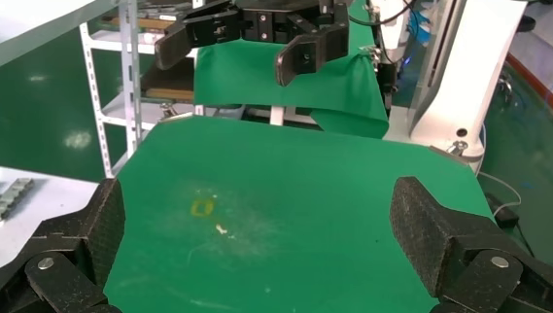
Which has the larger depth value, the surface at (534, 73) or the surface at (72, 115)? the surface at (534, 73)
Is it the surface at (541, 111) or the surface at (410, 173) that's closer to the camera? the surface at (410, 173)
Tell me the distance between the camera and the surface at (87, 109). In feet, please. 8.4ft
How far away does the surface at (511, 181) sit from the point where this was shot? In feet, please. 8.3ft
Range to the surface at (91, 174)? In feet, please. 6.7ft
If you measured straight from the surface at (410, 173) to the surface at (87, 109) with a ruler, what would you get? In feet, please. 7.6ft
